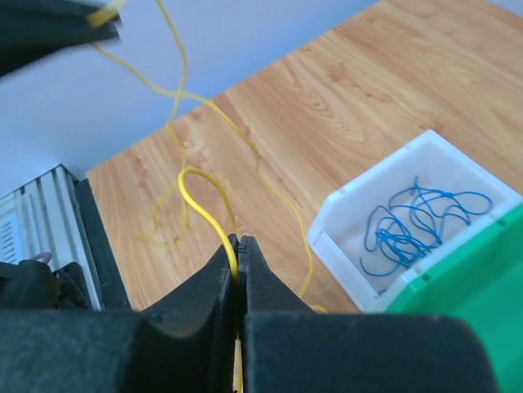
Could a parallel gripper set to 0.079m close around the white bin at pixel (429, 160)?
(a) No
(b) Yes
a
length the white bin at pixel (429, 160) please
(a) 0.184m
(b) 0.115m
a
